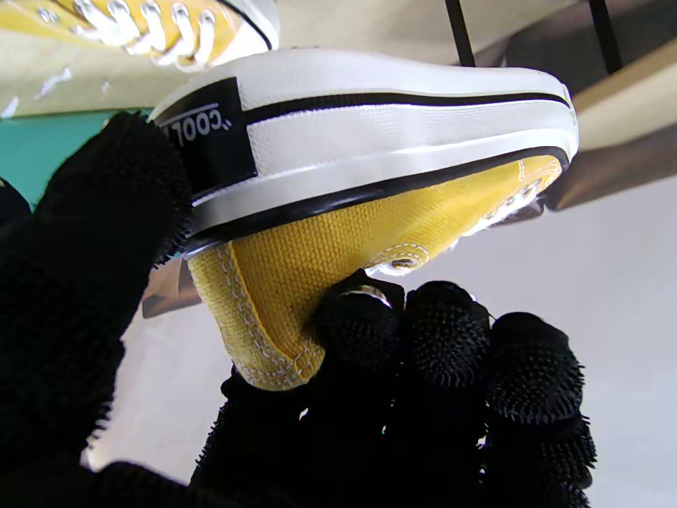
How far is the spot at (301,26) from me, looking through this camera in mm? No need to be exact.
About 380 millimeters.

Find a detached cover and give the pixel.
No detached cover in this image.

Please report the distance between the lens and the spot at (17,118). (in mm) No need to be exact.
About 388 millimeters.

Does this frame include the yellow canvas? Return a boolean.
True

